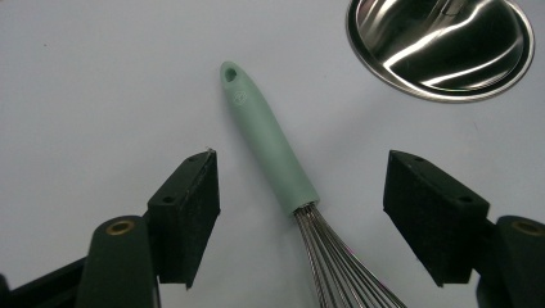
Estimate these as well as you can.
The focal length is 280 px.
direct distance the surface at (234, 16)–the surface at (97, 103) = 13.5cm
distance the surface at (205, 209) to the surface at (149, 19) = 22.7cm
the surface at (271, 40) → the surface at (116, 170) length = 15.6cm
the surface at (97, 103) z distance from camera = 21.3cm
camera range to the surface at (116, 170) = 19.2cm
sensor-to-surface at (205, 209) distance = 8.8cm
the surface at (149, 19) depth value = 24.6cm
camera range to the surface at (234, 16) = 24.4cm
